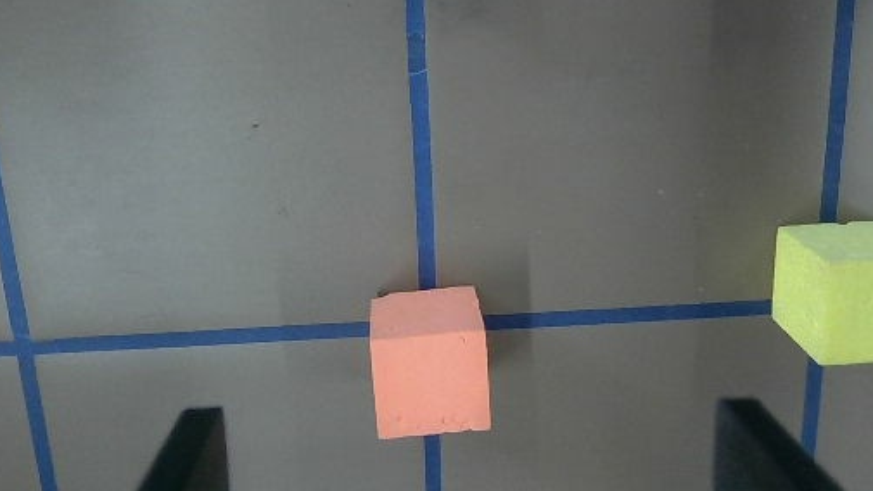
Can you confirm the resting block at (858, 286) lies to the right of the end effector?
Yes.
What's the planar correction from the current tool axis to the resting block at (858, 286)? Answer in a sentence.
Move the gripper 0.221 m to the right and 0.048 m down.
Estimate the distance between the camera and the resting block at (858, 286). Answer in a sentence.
That's 0.416 m.
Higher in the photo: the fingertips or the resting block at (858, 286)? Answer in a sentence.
The resting block at (858, 286) is higher in the photo.
